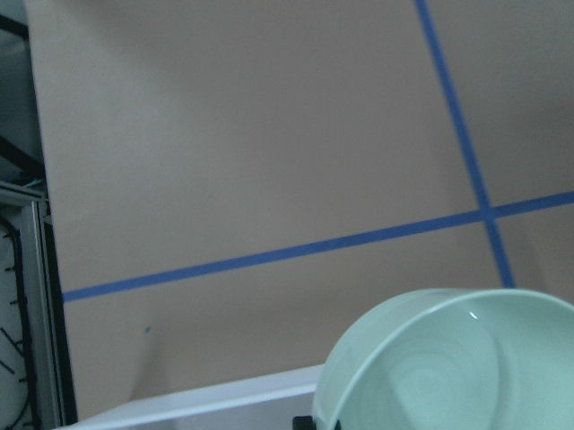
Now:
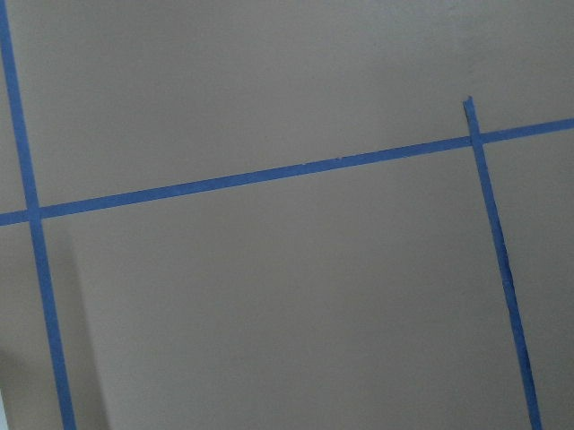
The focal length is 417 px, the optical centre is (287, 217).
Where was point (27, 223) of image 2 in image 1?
[481, 223]
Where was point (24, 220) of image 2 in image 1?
[478, 220]
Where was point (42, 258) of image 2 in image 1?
[499, 257]
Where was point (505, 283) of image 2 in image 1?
out of view
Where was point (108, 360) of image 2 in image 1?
out of view
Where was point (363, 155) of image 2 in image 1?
out of view
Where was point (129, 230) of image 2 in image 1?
out of view
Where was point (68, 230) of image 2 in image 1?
[523, 229]
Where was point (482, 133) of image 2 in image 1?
out of view
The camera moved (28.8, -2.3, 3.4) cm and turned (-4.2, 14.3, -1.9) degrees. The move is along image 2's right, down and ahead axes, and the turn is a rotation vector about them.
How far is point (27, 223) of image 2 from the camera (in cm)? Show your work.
Same point in image 1: (481, 223)
Lens distortion: small
With the camera's turn undone = (481, 223) rotated by (4.2, -14.3, 1.9) degrees = (366, 197)
Disparity in x = 366 − 27 = 339 px
Pixels from centre = 366 − 287 = 79 px
Depth = (focal length × move right − pixels from centre × move ahead) ÷ disparity = (417 × 28.8 − 79 × 3.4) ÷ 339 = (12009.6 − 268.6) ÷ 339 = 11741 ÷ 339 = 34.6 cm
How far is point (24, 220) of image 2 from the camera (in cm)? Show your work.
Same point in image 1: (478, 220)
Lens distortion: small
With the camera's turn undone = (478, 220) rotated by (4.2, -14.3, 1.9) degrees = (363, 194)
Disparity in x = 363 − 24 = 339 px
Pixels from centre = 363 − 287 = 76 px
Depth = (focal length × move right − pixels from centre × move ahead) ÷ disparity = (417 × 28.8 − 76 × 3.4) ÷ 339 = (12009.6 − 258.4) ÷ 339 = 11751.2 ÷ 339 = 34.7 cm
